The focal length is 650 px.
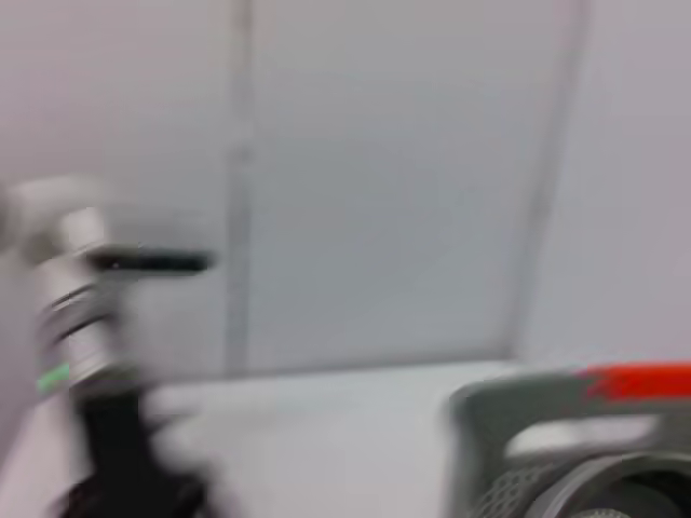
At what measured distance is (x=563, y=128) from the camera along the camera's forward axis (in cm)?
69.0

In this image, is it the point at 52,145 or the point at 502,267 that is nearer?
the point at 52,145

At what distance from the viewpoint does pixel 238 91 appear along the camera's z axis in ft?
2.007

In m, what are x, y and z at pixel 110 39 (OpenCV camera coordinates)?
(-0.210, -0.194, 0.573)

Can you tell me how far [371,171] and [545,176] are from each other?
0.195 m

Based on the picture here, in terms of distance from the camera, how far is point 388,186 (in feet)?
2.237

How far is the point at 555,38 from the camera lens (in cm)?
65.2

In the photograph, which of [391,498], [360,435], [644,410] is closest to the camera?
[644,410]

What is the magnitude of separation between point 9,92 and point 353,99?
306mm

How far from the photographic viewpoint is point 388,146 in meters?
0.664

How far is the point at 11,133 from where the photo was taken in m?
0.585

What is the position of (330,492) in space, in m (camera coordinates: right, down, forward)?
(-0.020, 0.210, 0.599)

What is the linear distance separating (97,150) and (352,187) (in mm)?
245

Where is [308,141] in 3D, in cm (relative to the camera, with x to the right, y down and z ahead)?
(-4.4, -11.9, 64.4)

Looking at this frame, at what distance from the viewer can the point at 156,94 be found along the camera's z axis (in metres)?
0.598

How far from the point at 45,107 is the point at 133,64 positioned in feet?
0.281

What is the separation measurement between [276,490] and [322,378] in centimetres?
18.5

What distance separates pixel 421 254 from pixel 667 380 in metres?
0.326

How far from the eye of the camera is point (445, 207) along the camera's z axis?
0.708 meters

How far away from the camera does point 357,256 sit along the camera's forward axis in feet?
2.323

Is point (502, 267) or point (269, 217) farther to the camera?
point (502, 267)

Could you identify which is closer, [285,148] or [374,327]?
[285,148]

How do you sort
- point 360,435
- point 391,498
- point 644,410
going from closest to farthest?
point 644,410, point 391,498, point 360,435
